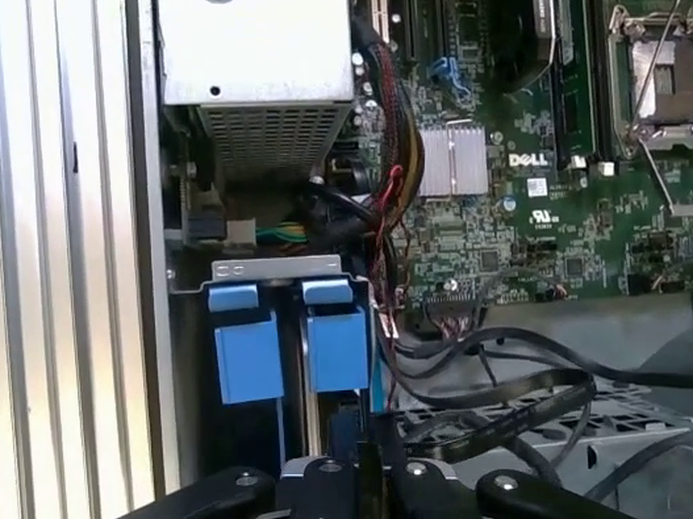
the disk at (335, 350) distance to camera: 7.0 in
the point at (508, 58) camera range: 11.9 in
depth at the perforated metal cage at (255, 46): 6.6 in
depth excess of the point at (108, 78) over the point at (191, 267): 5.1 in
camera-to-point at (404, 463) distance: 4.5 in
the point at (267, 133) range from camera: 8.0 in
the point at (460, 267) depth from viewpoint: 13.0 in
